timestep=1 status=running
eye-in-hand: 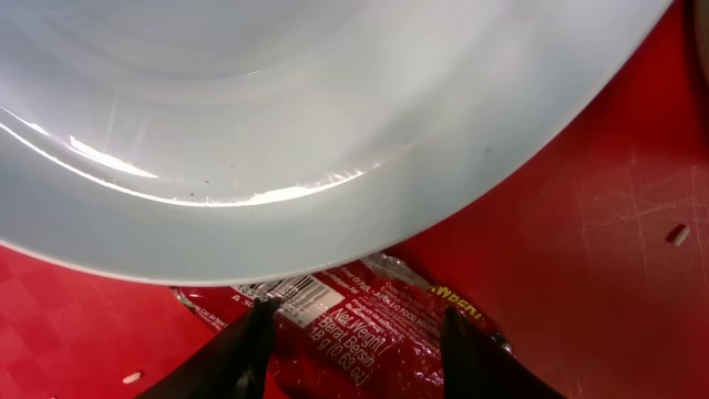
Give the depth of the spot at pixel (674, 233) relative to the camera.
~0.088 meters.

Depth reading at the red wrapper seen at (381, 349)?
~0.098 meters.

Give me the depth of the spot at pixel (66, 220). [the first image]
~0.082 meters.

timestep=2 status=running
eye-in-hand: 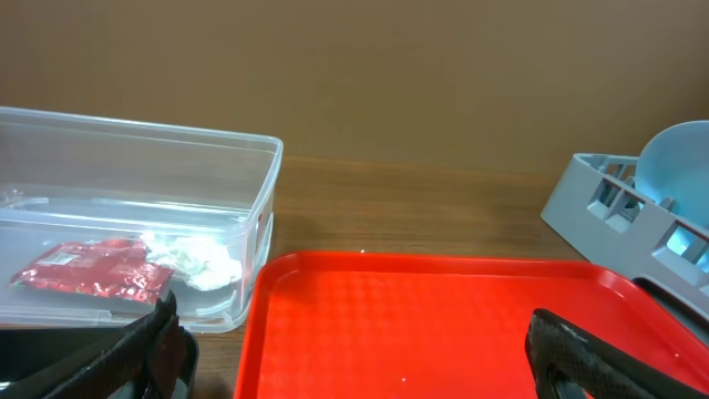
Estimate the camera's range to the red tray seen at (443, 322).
~0.327 meters.

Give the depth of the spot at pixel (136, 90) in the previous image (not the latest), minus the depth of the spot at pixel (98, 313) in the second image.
-0.196 meters.

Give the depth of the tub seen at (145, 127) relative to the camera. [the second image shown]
~0.377 meters.

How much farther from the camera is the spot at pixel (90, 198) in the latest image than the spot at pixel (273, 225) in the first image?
0.335 meters.

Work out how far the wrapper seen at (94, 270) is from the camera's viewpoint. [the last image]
~0.287 meters.

